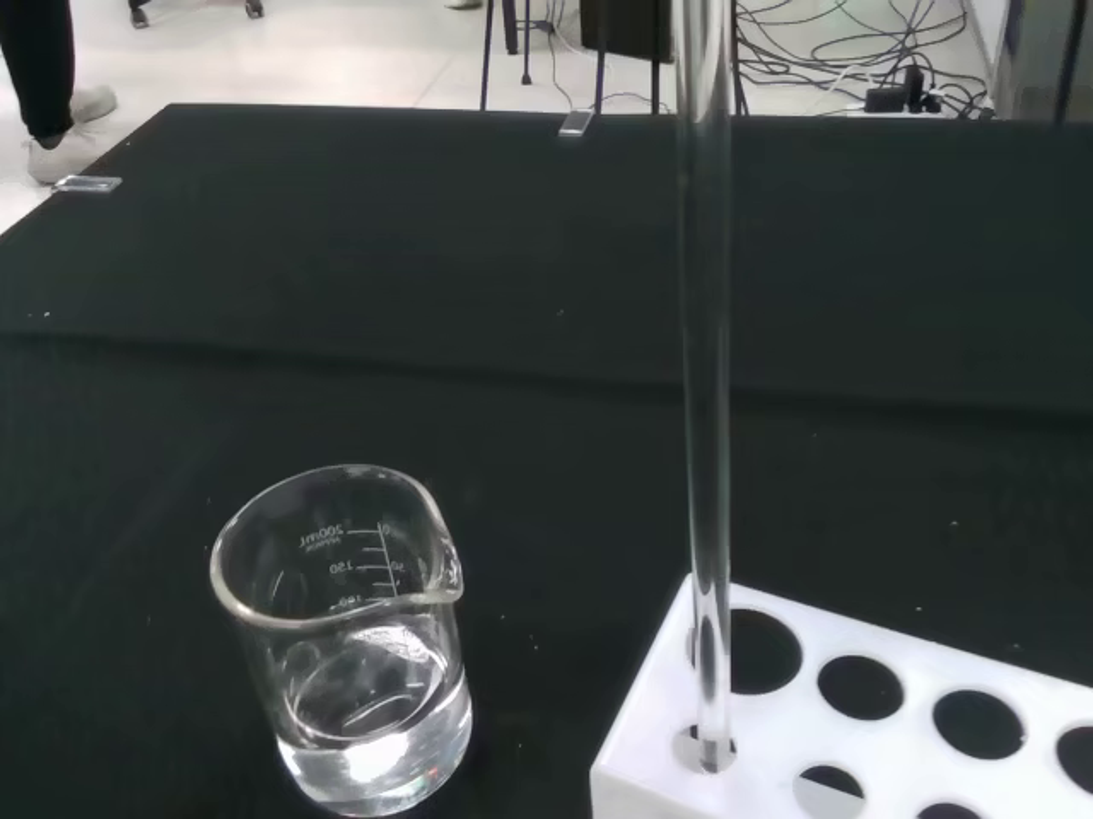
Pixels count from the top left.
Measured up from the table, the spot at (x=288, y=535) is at 79 mm.
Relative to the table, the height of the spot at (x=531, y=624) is 0 mm.
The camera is 313 mm above the table.
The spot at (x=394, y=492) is 92 mm above the table.
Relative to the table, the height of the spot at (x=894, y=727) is 89 mm.
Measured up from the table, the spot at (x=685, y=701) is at 89 mm.
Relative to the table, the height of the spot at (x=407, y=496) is 92 mm.
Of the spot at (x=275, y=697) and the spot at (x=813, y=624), the spot at (x=275, y=697) is lower.
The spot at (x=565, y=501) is 0 mm above the table.
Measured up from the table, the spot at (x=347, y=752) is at 33 mm.
